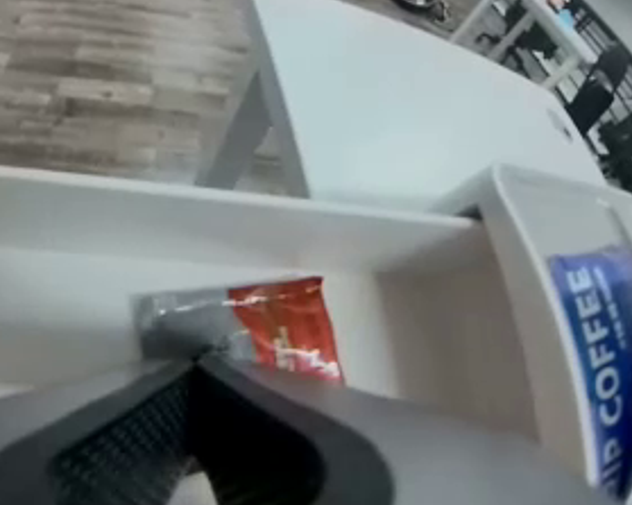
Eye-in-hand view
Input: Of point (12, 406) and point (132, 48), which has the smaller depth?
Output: Point (12, 406)
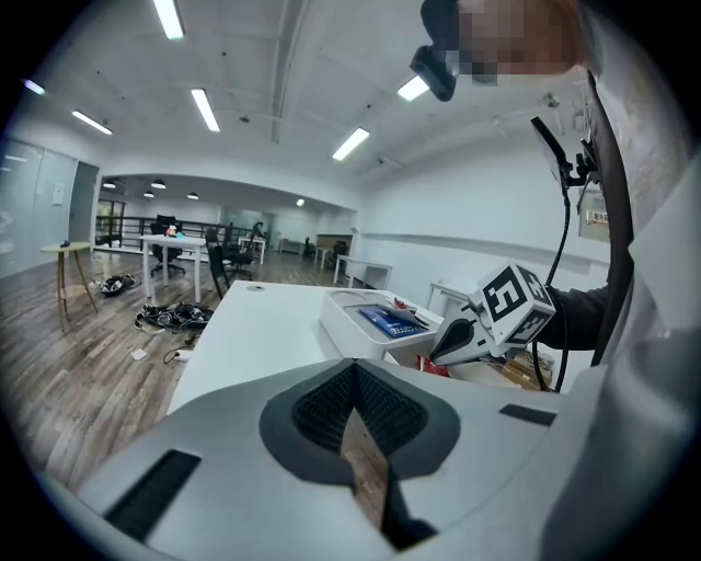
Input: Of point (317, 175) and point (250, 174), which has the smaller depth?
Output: Point (250, 174)
